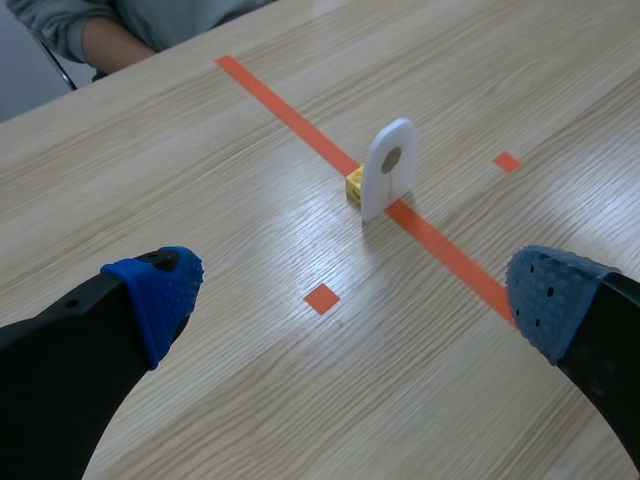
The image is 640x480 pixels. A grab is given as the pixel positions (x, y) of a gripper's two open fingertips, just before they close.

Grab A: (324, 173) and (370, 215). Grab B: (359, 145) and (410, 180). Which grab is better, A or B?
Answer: B

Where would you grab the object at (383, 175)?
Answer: [[349, 175], [425, 144]]

